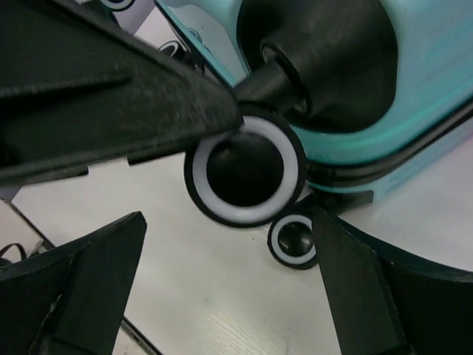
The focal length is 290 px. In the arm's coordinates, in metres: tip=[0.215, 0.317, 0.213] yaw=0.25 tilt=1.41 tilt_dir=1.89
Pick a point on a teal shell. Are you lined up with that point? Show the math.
Teal shell: at (429, 66)
Where the gripper would land, going straight down: (225, 220)
Offset right in the image ≈ 0.113 m
Offset up in the image ≈ 0.062 m
Image right, in the arm's axes = (cos(yaw), sin(yaw)) = (cos(0.25), sin(0.25)) = (0.969, 0.247)
Image up, in the arm's axes = (-sin(yaw), cos(yaw)) = (-0.247, 0.969)
Move = offset right · image right + offset up · image up = 0.113 · (0.969, 0.247) + 0.062 · (-0.247, 0.969) = (0.094, 0.088) m
Target = tip + move = (0.215, 0.317) + (0.094, 0.088) = (0.309, 0.405) m
Distance to move = √(0.094² + 0.088²) = 0.129 m
Lined up (within 0.02 m)? 0.129 ≥ 0.02, so no
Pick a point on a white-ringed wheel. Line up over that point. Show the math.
White-ringed wheel: at (245, 170)
Where the gripper would land, going straight down: (225, 220)
Offset right in the image ≈ 0.022 m
Offset up in the image ≈ 0.010 m
Image right, in the arm's axes = (cos(yaw), sin(yaw)) = (cos(0.25), sin(0.25)) = (0.969, 0.247)
Image up, in the arm's axes = (-sin(yaw), cos(yaw)) = (-0.247, 0.969)
Move = offset right · image right + offset up · image up = 0.022 · (0.969, 0.247) + 0.010 · (-0.247, 0.969) = (0.019, 0.015) m
Target = tip + move = (0.215, 0.317) + (0.019, 0.015) = (0.234, 0.332) m
Distance to move = √(0.019² + 0.015²) = 0.024 m
Lined up before the move (within 0.02 m)? 0.024 ≥ 0.02, so no
